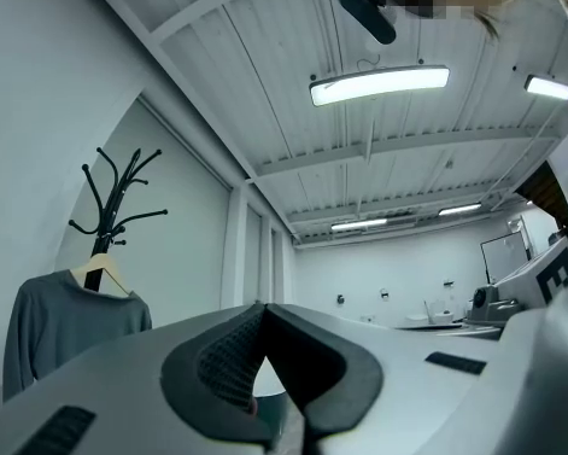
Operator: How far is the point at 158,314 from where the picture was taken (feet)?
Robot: 3.6
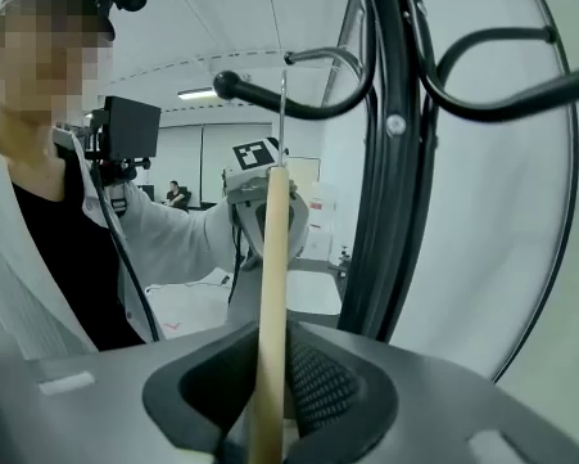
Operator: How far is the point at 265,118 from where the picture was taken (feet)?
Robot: 12.1
